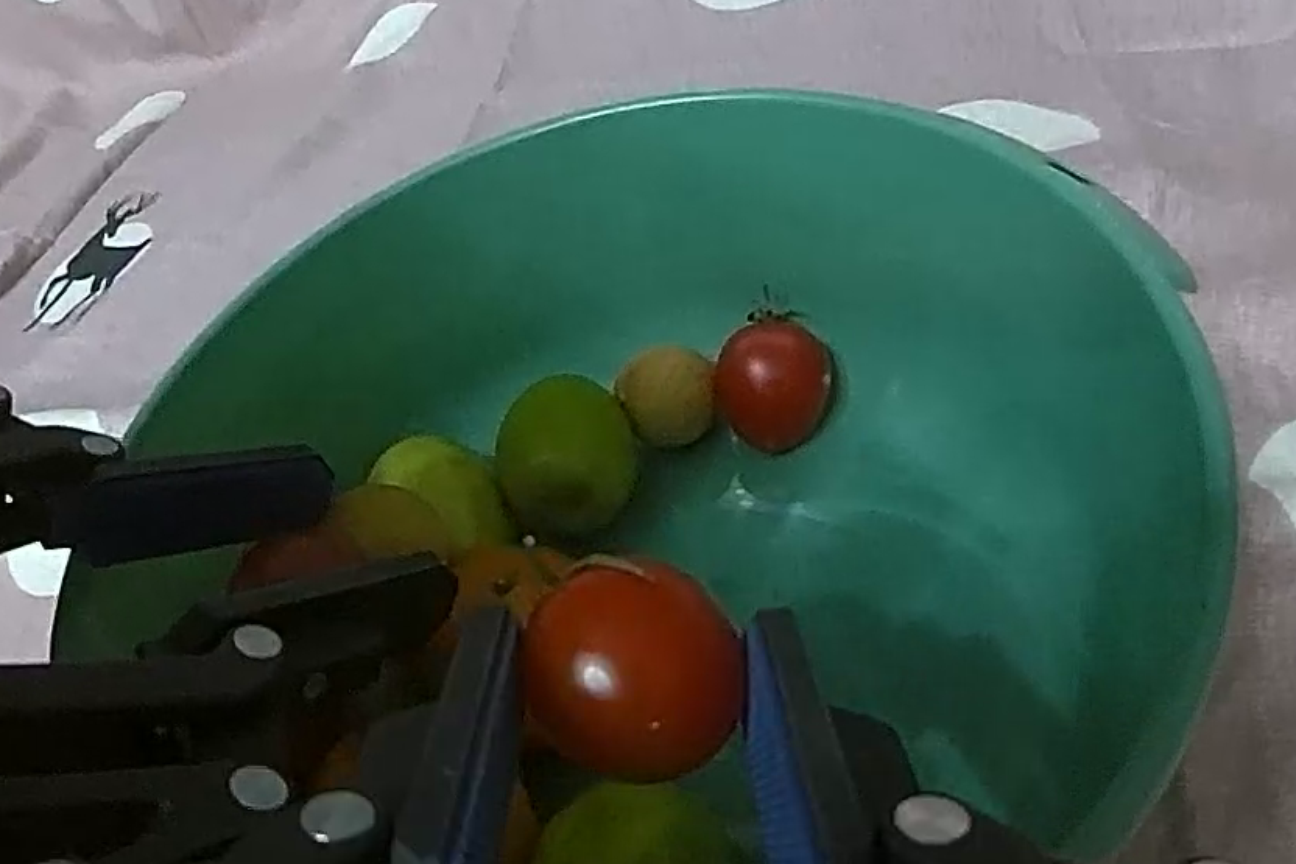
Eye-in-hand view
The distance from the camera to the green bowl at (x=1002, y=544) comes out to 0.19 m.
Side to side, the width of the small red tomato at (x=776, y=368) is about 0.03 m.
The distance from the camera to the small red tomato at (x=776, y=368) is 0.22 m.
